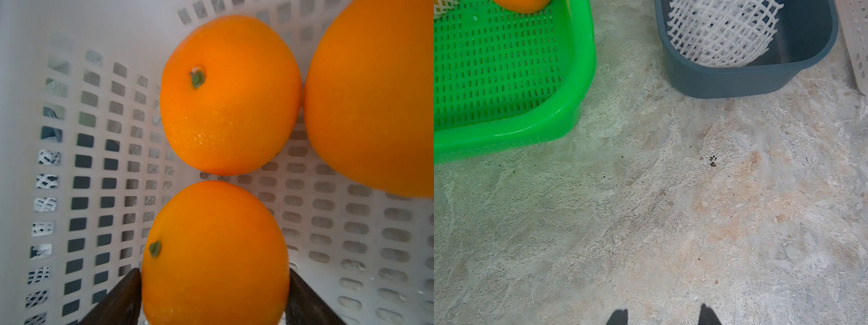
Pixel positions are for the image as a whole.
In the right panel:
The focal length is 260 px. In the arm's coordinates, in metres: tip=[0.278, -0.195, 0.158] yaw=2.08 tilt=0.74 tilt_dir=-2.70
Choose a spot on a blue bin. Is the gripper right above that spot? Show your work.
Blue bin: at (818, 32)
Spot straight below the gripper: (656, 273)
Offset right in the image ≈ 0.151 m
Offset up in the image ≈ 0.205 m
Image right, in the arm's axes = (cos(yaw), sin(yaw)) = (cos(2.08), sin(2.08)) = (-0.487, 0.873)
Image up, in the arm's axes = (-sin(yaw), cos(yaw)) = (-0.873, -0.487)
Move = offset right × image right + offset up × image up = 0.151 × (-0.487, 0.873) + 0.205 × (-0.873, -0.487) = (-0.253, 0.032) m
New position = tip + move = (0.278, -0.195) + (-0.253, 0.032) = (0.025, -0.163) m
Distance to move = √((-0.253)² + 0.032²) = 0.255 m
Lined up (within 0.02 m)? 0.255 ≥ 0.02, so no
